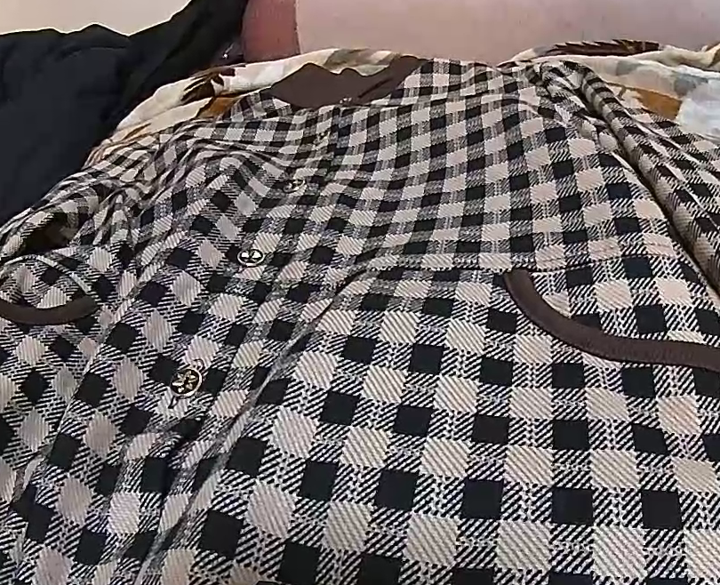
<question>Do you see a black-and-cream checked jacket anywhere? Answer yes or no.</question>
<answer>yes</answer>
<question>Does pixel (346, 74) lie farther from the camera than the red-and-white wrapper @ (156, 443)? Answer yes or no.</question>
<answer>I can't find the red-and-white wrapper in this picture.</answer>
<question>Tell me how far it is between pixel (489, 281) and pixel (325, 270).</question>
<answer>0.091 meters</answer>
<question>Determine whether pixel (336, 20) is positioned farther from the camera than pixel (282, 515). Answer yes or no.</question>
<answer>yes</answer>
